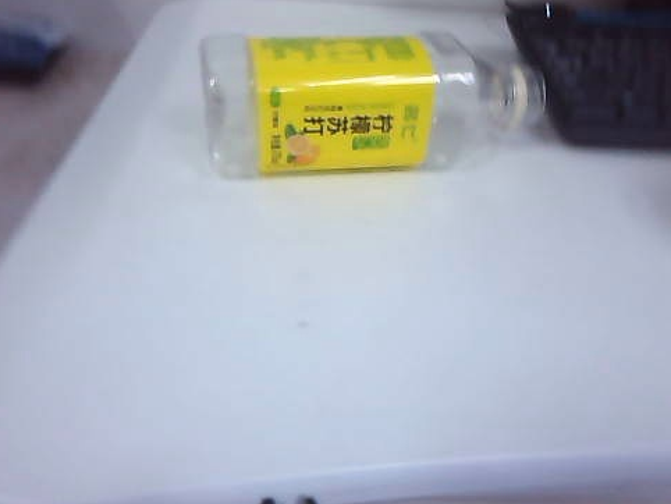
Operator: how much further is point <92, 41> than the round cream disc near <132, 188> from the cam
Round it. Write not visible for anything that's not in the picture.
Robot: not visible
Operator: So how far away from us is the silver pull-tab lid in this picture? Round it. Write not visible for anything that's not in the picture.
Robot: not visible
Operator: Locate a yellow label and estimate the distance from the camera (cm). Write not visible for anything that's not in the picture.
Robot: <343, 103>, 29 cm
